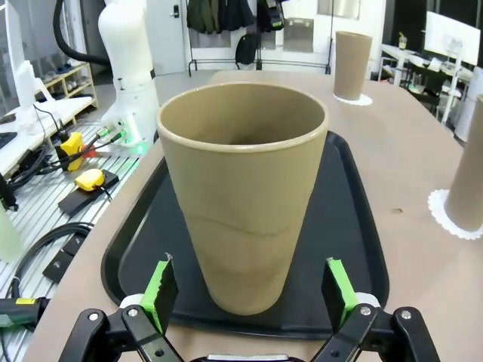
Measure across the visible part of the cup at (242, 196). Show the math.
Real span ≈ 7.1 cm
Endpoints: (183, 212), (316, 177)
Apparent span = sqrt((316 - 183)^2 + (212 - 177)^2) = 138 px
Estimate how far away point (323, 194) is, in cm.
32.3
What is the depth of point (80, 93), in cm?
275.7
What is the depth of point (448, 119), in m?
2.264
